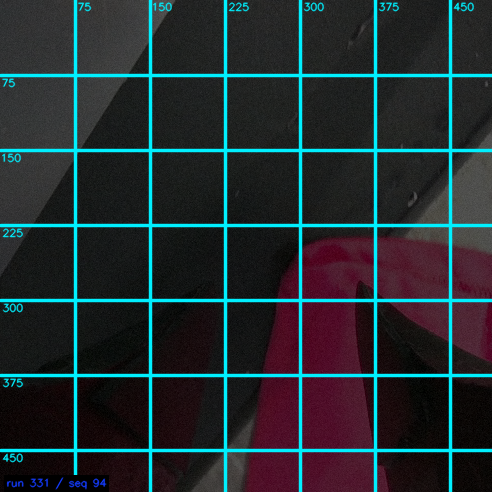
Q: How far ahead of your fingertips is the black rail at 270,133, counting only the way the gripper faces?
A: 4.7 centimetres
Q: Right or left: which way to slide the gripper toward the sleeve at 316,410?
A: right
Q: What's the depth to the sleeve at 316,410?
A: 18.2 centimetres
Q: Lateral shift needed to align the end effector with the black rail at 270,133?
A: left 0.6 centimetres
